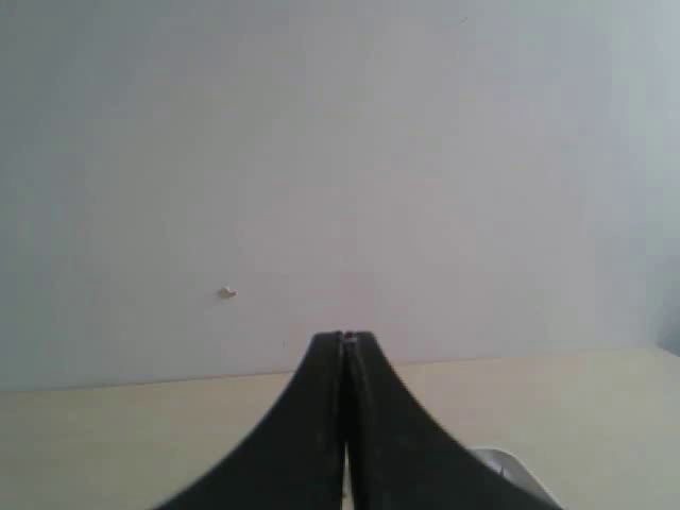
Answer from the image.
Operator: Give the range difference of the point at (x=119, y=48) relative to the point at (x=357, y=384). In centimetres, please. No need to be exact. Leave out the unit.
Robot: 53
Operator: please estimate depth for the point at (x=262, y=129)
In centimetres, please. No need to be exact. Leave out the unit.
Robot: 69
Operator: What's the distance from my viewpoint to the point at (x=429, y=17)? In centimetres, please. No need to be exact. Leave out the unit.
Robot: 70
Operator: which one closer to camera, the point at (x=188, y=303) or the point at (x=502, y=461)?
Robot: point at (x=502, y=461)
Operator: Please report the distance between the lens and the point at (x=179, y=444). In centimetres, please. No need to be exact. Leave out the unit.
Robot: 58
